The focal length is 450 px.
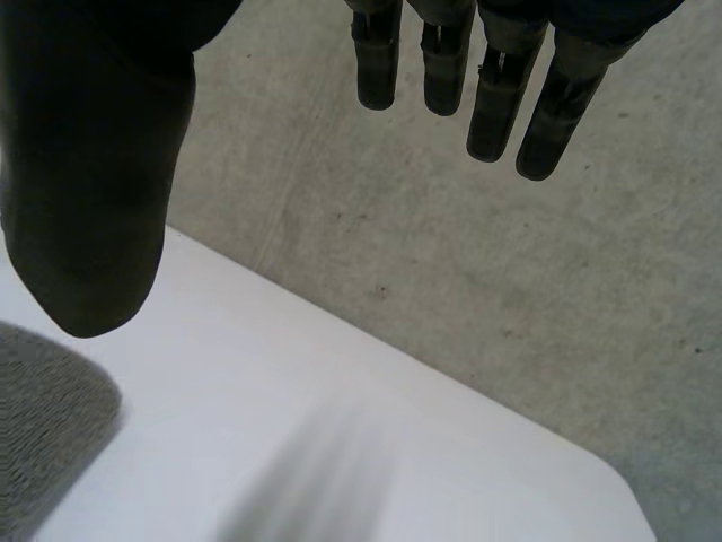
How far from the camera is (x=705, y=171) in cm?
57.0

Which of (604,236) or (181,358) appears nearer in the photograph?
(181,358)

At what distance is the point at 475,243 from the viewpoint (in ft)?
2.165

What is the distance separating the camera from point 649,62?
0.563 meters

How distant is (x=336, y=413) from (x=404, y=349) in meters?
0.248

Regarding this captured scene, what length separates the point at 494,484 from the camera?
486mm

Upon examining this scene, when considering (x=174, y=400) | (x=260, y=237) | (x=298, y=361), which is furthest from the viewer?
(x=260, y=237)

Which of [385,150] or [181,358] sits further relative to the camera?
[385,150]

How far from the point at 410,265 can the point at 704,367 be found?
43.3cm

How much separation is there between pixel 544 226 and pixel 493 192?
0.283 feet

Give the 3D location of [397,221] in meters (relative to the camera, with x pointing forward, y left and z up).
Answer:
(0.683, -0.062, 0.070)

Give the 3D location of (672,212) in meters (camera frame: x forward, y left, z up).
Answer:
(0.588, -0.422, 0.073)

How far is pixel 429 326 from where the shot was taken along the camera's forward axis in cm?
70.2

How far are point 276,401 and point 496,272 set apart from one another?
373 mm

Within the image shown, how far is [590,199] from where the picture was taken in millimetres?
610

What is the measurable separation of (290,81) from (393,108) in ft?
0.550

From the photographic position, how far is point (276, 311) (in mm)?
662

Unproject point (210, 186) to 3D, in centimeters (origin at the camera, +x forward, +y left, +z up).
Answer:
(75.2, 24.8, 13.6)

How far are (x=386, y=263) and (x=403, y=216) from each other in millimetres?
79

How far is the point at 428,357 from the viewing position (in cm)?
71.1

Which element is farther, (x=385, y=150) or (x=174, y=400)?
(x=385, y=150)

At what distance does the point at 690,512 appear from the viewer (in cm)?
65.1

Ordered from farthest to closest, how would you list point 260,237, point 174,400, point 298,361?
1. point 260,237
2. point 298,361
3. point 174,400
